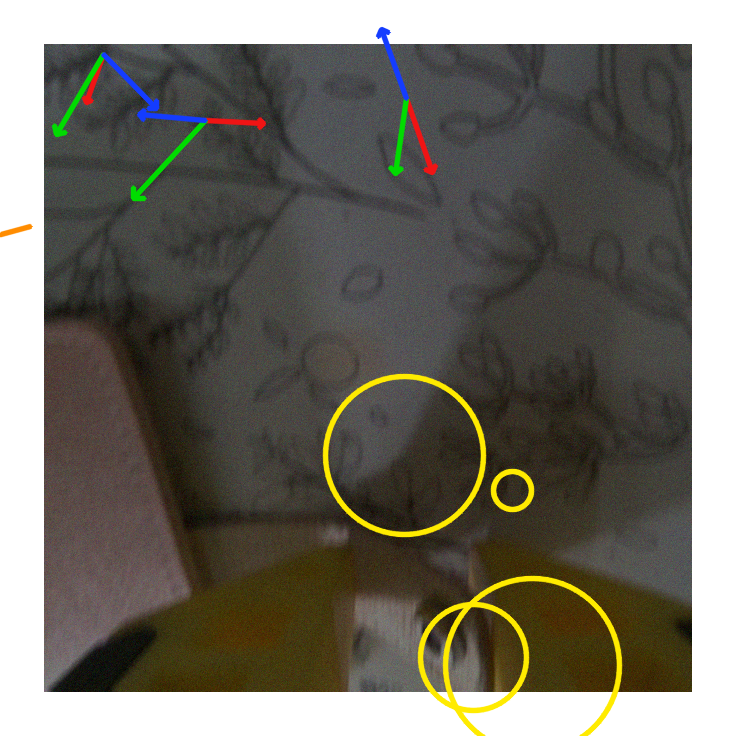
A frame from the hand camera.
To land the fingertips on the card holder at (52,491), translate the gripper 7.0 cm to the left, 0.7 cm up and 1.3 cm forward.
